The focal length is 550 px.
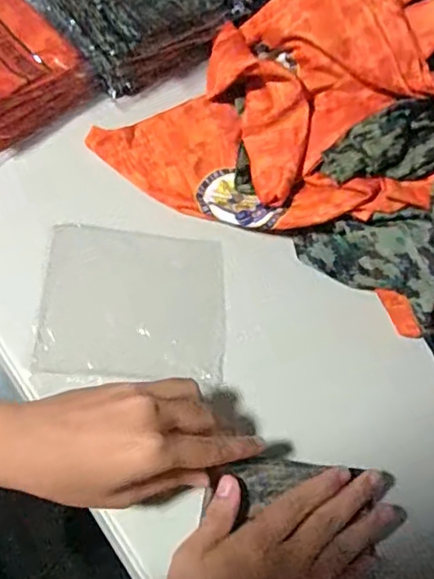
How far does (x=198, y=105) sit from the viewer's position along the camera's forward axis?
531mm

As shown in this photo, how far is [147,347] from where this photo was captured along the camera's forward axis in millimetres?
429

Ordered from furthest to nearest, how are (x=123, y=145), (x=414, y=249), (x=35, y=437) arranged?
(x=123, y=145)
(x=414, y=249)
(x=35, y=437)

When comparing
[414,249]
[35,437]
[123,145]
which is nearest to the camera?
[35,437]

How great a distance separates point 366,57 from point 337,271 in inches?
6.65

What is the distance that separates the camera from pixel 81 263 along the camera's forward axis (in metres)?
0.450

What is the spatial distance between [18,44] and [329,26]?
0.263m

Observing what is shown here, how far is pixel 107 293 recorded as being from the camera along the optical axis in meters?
0.446

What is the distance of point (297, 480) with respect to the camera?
0.395 m

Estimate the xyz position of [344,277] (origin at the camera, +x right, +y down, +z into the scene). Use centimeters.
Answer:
(10.3, -0.9, 48.3)

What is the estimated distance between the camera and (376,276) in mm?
464

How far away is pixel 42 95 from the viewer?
18.55 inches

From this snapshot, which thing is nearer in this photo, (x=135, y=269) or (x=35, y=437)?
(x=35, y=437)

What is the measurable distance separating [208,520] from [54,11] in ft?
1.514

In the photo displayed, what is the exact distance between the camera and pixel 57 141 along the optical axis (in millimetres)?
487

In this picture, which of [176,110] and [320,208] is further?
[176,110]

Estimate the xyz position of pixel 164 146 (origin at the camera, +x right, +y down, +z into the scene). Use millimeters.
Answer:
(-50, -130, 507)

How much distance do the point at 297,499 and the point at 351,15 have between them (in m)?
0.369

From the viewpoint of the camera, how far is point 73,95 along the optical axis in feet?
1.618

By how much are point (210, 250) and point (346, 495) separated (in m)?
0.218

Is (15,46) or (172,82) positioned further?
(172,82)

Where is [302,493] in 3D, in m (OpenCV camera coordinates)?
(0.057, 0.140, 0.384)

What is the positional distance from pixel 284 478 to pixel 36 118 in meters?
0.361
